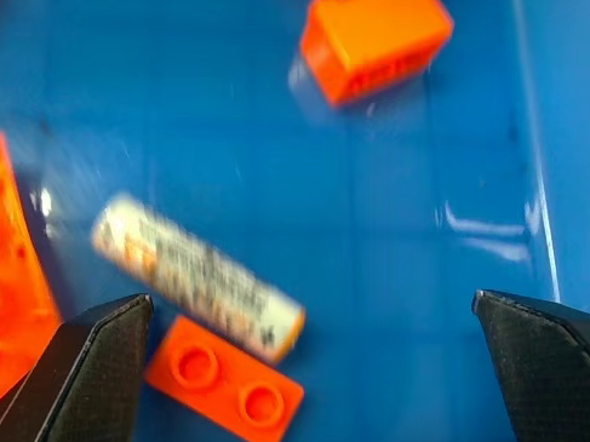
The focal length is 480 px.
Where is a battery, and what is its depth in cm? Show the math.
Pixel: (166, 258)
Endpoints: (101, 215), (295, 341)
Size in the image = √((295 - 101)² + (341 - 215)²) = 231 px
True size ≈ 5.3 cm
Distance = focal length × true size / size in the image = 480 × 5.3 / 231 = 11.0 cm
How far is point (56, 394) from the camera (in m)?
0.064
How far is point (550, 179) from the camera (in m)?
0.137
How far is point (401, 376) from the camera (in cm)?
12.2
